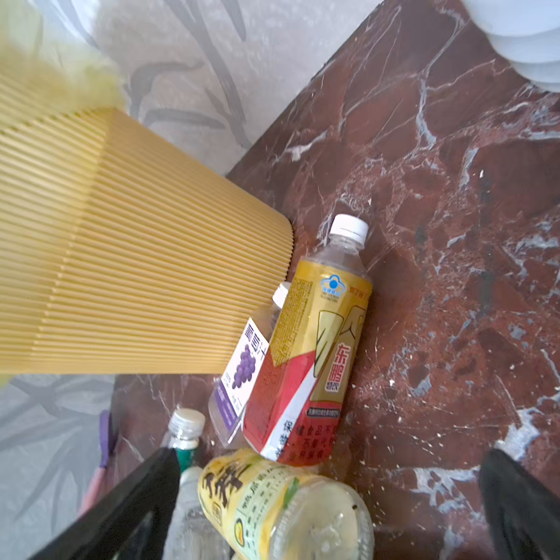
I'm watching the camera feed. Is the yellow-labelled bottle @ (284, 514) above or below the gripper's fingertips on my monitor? below
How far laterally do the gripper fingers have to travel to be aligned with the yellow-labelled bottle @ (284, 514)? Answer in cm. left: 2.1
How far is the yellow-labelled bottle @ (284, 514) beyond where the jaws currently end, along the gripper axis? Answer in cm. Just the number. 4.1
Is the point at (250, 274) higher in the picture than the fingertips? yes
